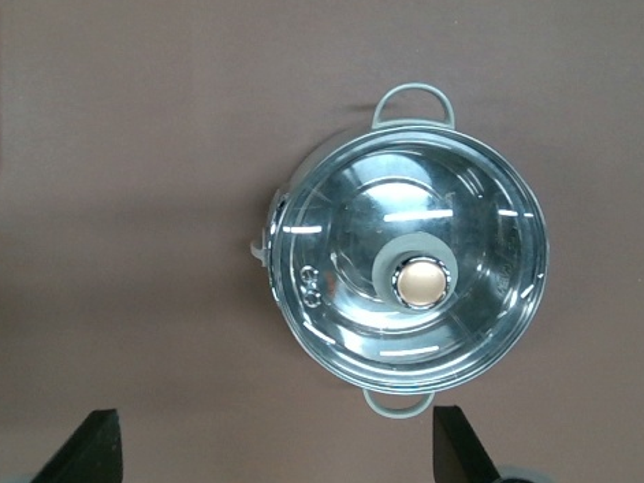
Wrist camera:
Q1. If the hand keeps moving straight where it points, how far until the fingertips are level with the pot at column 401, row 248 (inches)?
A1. Approx. 10.3 inches.

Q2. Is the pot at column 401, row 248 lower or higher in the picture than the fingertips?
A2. Higher.

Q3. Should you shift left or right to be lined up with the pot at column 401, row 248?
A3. Right.

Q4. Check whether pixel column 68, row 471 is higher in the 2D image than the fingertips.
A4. No.

